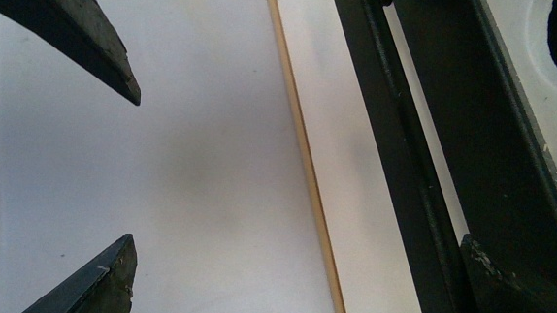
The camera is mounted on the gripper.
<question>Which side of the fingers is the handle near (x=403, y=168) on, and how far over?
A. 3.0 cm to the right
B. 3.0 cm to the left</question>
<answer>A</answer>
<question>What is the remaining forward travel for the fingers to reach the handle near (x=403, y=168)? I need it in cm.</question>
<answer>1.0 cm</answer>
